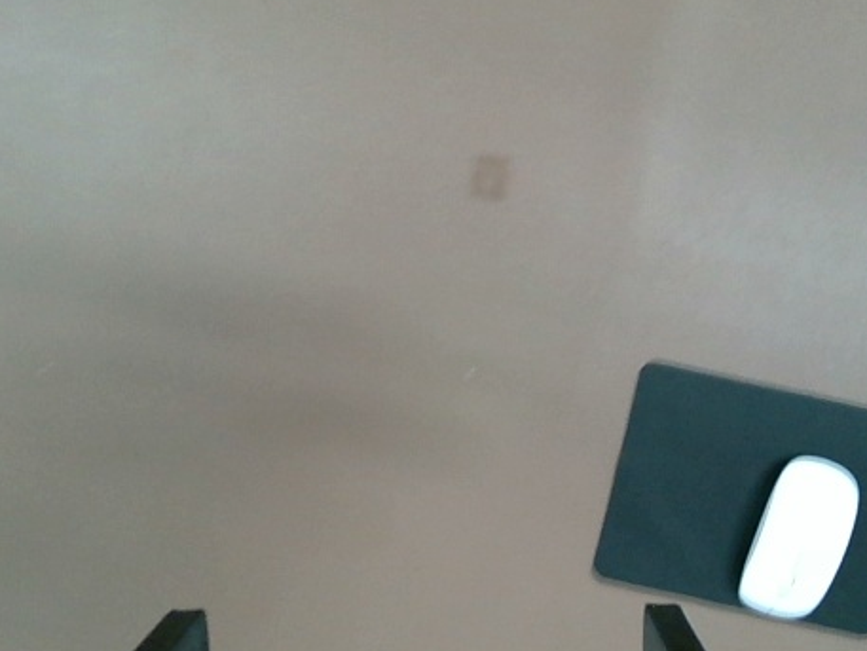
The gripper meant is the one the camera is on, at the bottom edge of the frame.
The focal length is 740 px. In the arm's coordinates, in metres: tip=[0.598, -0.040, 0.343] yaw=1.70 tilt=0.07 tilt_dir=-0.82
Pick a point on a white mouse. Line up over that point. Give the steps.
White mouse: pixel (805, 528)
Spot straight below the gripper: (491, 365)
Gap right in the image ≈ 0.216 m
Gap up in the image ≈ -0.116 m
Image right, in the arm's axes = (cos(yaw), sin(yaw)) = (cos(1.70), sin(1.70)) = (-0.129, 0.992)
Image up, in the arm's axes = (-sin(yaw), cos(yaw)) = (-0.992, -0.129)
Move = gap right × image right + gap up × image up = 0.216 × (-0.129, 0.992) + (-0.116) × (-0.992, -0.129) = (0.087, 0.229) m
Goal = tip + move = (0.598, -0.040) + (0.087, 0.229) = (0.685, 0.189) m
Length of the move = √(0.087² + 0.229²) = 0.245 m
Lined up before the move (within 0.02 m)? 0.245 ≥ 0.02, so no
